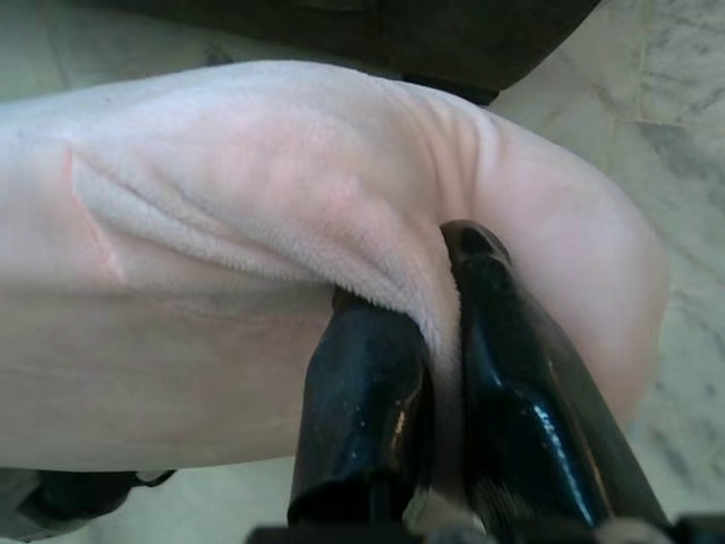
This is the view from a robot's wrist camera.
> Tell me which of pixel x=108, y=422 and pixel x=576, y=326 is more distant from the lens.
pixel x=108, y=422
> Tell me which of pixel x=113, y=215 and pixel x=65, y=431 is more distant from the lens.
pixel x=65, y=431
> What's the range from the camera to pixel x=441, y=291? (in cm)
6.2
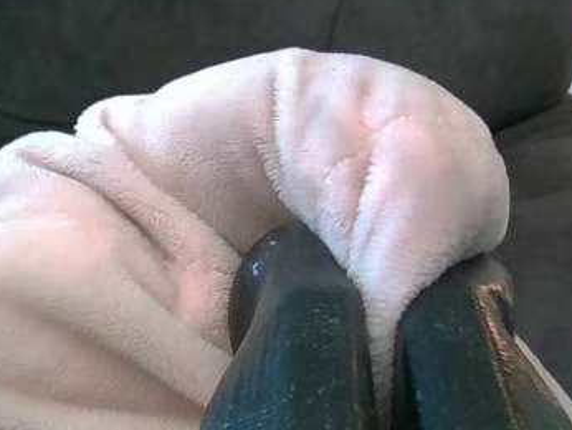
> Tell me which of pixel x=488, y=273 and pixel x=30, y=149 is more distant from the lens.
pixel x=30, y=149
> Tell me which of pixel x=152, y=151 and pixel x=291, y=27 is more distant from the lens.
pixel x=291, y=27
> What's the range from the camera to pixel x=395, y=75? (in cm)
10.4
